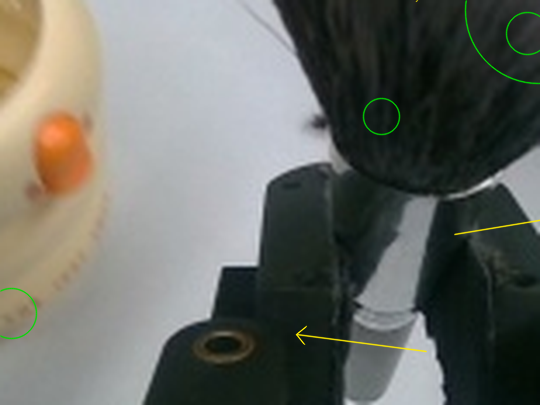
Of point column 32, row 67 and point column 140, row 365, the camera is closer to point column 32, row 67.
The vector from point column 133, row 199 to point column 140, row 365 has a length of 6 centimeters.
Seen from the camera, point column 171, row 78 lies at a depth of 31 centimeters.
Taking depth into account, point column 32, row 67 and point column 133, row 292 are 10 centimeters apart.
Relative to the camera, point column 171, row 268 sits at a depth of 27 centimeters.
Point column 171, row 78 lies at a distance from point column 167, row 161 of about 4 centimeters.
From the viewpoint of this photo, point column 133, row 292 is 26 centimeters away.
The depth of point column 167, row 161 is 29 centimeters.
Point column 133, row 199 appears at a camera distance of 28 centimeters.
